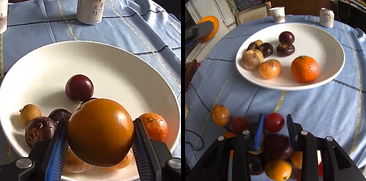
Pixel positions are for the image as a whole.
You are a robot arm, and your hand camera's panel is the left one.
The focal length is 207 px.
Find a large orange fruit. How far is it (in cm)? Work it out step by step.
Location: (100, 131)
Edges: (67, 132), (133, 132)
Size in pixels = 133 - 67 = 66 px
Real size ≈ 3.5 cm
Depth = focal length · real size / size in pixels = 207 · 3.5 / 66 = 11.0 cm
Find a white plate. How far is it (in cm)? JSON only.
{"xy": [35, 67], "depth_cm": 31.8}
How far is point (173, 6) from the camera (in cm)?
154.7
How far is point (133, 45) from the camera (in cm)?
45.9
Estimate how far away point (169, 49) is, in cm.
45.0
